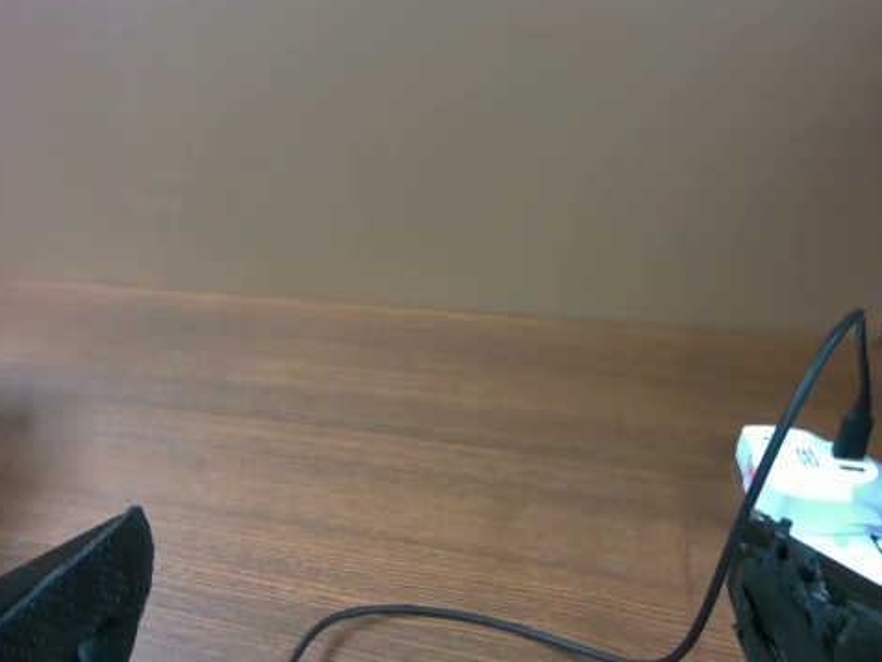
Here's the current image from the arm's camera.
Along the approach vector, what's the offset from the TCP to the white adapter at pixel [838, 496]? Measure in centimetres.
17.1
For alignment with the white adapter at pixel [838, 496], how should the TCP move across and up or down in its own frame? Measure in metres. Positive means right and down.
+0.202, +0.134
